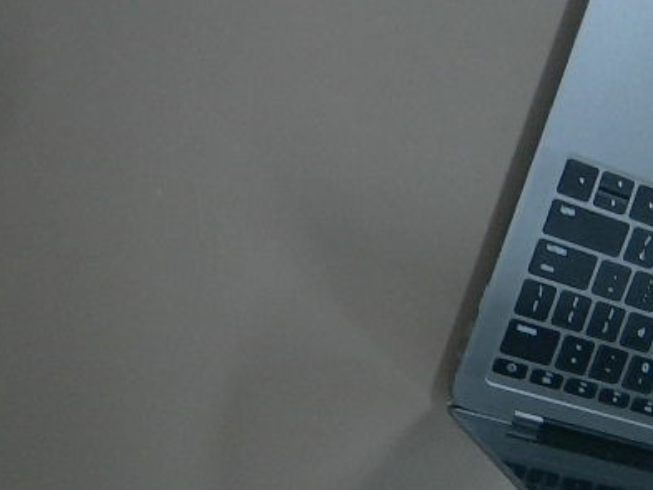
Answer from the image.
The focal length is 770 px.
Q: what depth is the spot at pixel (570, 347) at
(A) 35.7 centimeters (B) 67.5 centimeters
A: A
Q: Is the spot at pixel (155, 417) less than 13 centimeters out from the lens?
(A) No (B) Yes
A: A
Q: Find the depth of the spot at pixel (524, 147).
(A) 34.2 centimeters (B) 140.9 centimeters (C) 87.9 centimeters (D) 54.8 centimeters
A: A
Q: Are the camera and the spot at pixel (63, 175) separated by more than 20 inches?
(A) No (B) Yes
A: A
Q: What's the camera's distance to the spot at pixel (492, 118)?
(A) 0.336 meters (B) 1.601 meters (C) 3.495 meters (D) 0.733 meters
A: A
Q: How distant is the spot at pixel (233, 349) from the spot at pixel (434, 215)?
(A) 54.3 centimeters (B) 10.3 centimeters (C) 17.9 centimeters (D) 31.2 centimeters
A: B
